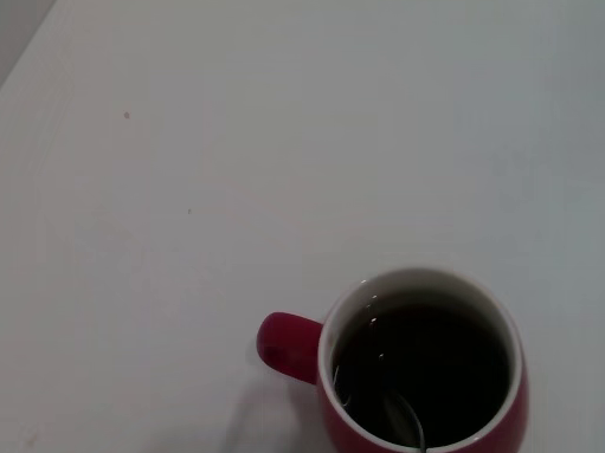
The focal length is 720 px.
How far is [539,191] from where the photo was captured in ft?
1.348

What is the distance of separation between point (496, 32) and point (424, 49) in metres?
0.047

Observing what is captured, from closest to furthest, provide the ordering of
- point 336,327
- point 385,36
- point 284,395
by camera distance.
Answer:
point 336,327 < point 284,395 < point 385,36

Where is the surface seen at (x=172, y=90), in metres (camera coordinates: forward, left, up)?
(0.498, 0.090, 0.094)

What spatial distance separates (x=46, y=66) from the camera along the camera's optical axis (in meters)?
0.530

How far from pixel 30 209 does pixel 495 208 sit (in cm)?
29.0

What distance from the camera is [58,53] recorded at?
0.534 m

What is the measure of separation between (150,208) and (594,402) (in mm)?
274

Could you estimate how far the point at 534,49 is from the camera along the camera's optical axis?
0.462m

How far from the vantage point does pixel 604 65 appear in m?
0.446

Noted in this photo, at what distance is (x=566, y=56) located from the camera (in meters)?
0.455

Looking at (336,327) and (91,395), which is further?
(91,395)

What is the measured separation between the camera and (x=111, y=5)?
552 mm

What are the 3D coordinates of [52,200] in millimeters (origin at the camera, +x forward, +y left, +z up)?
(468, 162, 17)

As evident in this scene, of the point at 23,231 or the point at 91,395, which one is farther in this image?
the point at 23,231

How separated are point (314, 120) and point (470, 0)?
137 mm

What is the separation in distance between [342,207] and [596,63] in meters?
0.180

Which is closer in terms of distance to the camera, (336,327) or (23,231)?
(336,327)

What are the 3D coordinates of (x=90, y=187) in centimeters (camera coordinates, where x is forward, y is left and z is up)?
(46.8, 13.7, 2.5)

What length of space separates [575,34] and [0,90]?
395mm

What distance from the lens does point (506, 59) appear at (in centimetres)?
46.1

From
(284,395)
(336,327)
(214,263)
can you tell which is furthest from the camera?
(214,263)

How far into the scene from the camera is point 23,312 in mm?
429
